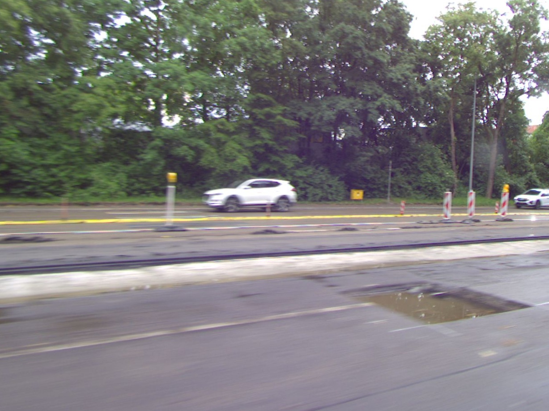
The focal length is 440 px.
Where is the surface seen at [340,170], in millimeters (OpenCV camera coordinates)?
(4540, -2281, 29839)

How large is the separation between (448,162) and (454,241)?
24593 mm

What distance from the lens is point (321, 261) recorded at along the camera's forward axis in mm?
8835

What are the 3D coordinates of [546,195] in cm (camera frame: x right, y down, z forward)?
(2124, -78, 3255)

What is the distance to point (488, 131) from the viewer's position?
35.9m

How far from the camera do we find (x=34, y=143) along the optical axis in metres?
23.4

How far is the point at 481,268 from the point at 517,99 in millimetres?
39524

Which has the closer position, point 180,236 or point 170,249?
point 170,249

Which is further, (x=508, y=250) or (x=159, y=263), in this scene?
(x=508, y=250)

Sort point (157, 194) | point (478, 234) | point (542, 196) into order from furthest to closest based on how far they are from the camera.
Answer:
point (542, 196)
point (157, 194)
point (478, 234)

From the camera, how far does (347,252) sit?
389 inches

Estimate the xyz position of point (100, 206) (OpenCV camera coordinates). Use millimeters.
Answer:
(-7815, 20, 20812)

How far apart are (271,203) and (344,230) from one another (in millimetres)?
9274

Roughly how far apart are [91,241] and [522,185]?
125ft

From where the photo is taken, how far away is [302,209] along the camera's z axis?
882 inches

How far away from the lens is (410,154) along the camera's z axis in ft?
110

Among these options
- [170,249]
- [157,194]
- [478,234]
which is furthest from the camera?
[157,194]

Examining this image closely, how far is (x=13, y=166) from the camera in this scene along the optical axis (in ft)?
69.8

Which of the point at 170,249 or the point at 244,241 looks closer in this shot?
the point at 170,249

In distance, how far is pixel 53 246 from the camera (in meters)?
9.45

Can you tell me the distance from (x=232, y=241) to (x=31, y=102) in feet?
56.9

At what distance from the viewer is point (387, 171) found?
34.2 m

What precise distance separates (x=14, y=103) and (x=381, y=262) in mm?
20103
